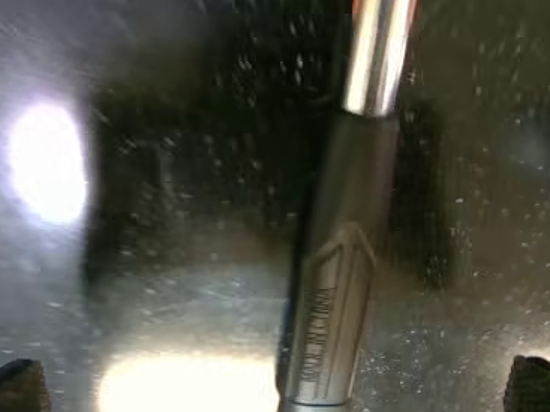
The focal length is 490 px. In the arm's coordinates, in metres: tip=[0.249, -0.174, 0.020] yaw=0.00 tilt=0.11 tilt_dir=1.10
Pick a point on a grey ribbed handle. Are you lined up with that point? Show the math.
Grey ribbed handle: at (328, 294)
Going straight down, the gripper lands at: (276, 310)
Error right in the picture ≈ 0.011 m
Error up in the picture ≈ 0.009 m
Picture right, in the arm's axes = (cos(yaw), sin(yaw)) = (cos(0.00), sin(0.00)) = (1.000, 0.000)
Picture up, in the arm's axes = (-sin(yaw), cos(yaw)) = (0.000, 1.000)
Move = error right · picture right + error up · picture up = 0.011 · (1.000, 0.000) + 0.009 · (0.000, 1.000) = (0.011, 0.009) m
Target = tip + move = (0.249, -0.174) + (0.011, 0.009) = (0.260, -0.165) m
Distance to move = √(0.011² + 0.009²) = 0.014 m
Lined up (within 0.02 m)? 0.014 < 0.02, so yes
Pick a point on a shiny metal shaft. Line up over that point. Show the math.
Shiny metal shaft: at (384, 17)
Going straight down, the gripper lands at: (276, 310)
Error right in the picture ≈ 0.019 m
Error up in the picture ≈ 0.066 m
Picture right, in the arm's axes = (cos(yaw), sin(yaw)) = (cos(0.00), sin(0.00)) = (1.000, 0.000)
Picture up, in the arm's axes = (-sin(yaw), cos(yaw)) = (0.000, 1.000)
Move = error right · picture right + error up · picture up = 0.019 · (1.000, 0.000) + 0.066 · (0.000, 1.000) = (0.019, 0.066) m
Target = tip + move = (0.249, -0.174) + (0.019, 0.066) = (0.268, -0.108) m
Distance to move = √(0.019² + 0.066²) = 0.069 m
Already lined up (within 0.02 m)? 0.069 ≥ 0.02, so no
